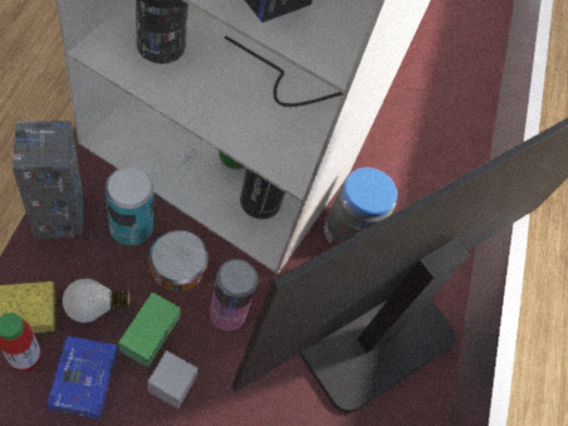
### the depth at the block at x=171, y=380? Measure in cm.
89.5

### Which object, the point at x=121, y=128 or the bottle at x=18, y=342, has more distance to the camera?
point at x=121, y=128

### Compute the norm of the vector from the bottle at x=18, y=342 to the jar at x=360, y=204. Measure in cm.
48.2

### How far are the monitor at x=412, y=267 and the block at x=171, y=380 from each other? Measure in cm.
34.3

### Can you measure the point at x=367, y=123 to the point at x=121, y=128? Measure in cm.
40.9

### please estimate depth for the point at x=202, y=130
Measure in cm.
88.1

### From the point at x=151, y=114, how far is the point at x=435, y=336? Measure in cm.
56.8

